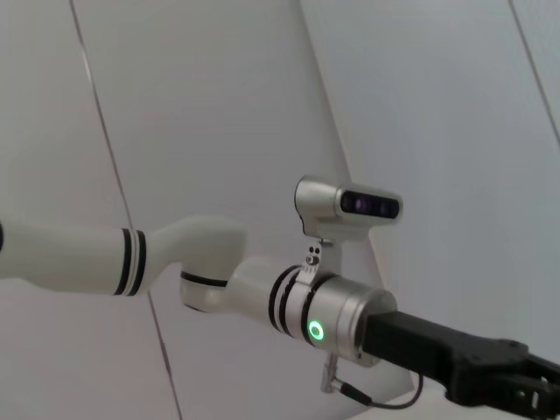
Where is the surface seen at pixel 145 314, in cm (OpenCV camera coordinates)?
(-20.3, 14.9, 76.9)

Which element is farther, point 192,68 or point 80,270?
point 192,68

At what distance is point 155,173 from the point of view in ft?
2.62

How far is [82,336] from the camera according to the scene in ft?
2.42

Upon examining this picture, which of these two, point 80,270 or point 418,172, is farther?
point 418,172

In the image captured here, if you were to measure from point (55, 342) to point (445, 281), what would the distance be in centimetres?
56.2

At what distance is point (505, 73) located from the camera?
2.244 feet

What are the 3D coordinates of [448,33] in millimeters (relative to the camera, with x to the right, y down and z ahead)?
(223, -244, 733)

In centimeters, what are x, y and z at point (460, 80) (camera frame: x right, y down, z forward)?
(23.9, -17.9, 72.9)

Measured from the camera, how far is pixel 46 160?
29.55 inches

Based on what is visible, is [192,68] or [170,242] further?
[192,68]

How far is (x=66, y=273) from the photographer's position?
473mm

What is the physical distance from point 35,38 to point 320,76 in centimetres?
44.1

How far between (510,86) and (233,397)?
582 mm

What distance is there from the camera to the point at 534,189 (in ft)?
2.24

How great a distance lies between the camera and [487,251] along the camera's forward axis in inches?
29.20

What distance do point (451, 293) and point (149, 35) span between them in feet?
1.99

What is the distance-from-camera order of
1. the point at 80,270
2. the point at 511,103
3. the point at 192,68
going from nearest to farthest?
the point at 80,270
the point at 511,103
the point at 192,68

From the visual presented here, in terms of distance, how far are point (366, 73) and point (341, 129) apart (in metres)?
0.10

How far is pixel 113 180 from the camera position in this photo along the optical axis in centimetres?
77.7

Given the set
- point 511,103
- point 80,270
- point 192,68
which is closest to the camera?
point 80,270

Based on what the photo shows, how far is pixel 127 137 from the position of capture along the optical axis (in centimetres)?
79.3

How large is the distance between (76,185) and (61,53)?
19.5 cm
